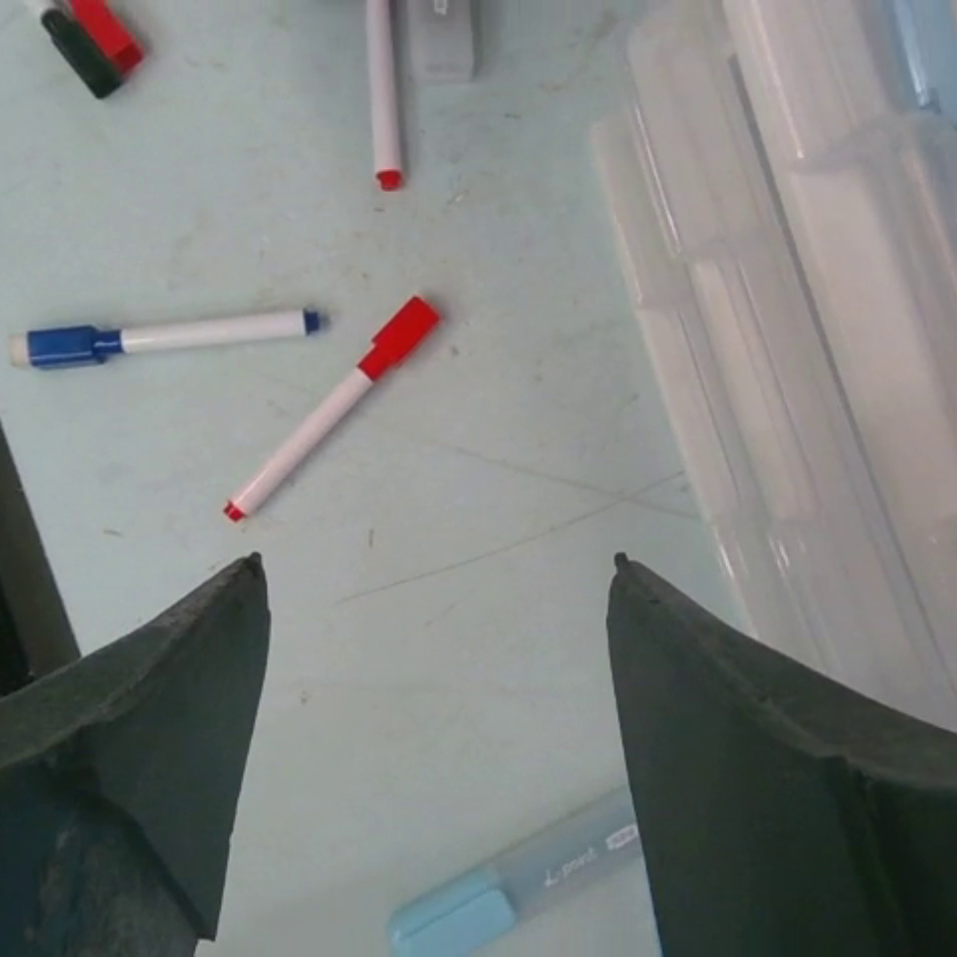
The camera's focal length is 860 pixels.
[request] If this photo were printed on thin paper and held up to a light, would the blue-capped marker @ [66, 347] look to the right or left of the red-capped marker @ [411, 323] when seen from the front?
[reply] left
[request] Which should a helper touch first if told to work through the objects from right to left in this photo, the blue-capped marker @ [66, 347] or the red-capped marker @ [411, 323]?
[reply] the red-capped marker
